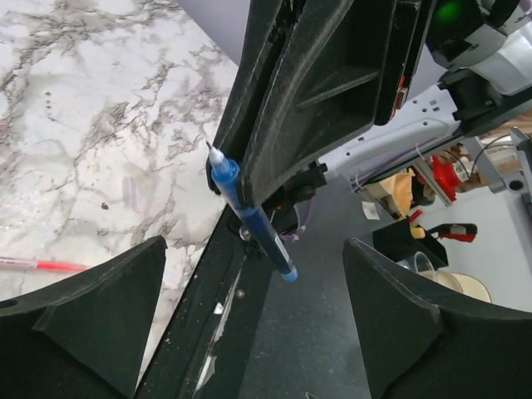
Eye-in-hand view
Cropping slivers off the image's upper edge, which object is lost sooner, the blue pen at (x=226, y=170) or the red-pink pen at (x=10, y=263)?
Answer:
the blue pen
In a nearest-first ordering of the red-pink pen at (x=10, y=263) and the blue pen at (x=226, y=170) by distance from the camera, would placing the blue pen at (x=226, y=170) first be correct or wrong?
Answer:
correct
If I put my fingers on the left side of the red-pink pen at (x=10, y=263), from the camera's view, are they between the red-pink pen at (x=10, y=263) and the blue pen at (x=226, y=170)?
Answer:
no
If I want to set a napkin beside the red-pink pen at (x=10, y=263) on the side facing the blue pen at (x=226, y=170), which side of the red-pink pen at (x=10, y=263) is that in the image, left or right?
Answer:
right
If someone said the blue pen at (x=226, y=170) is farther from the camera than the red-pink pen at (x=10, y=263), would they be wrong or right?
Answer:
wrong
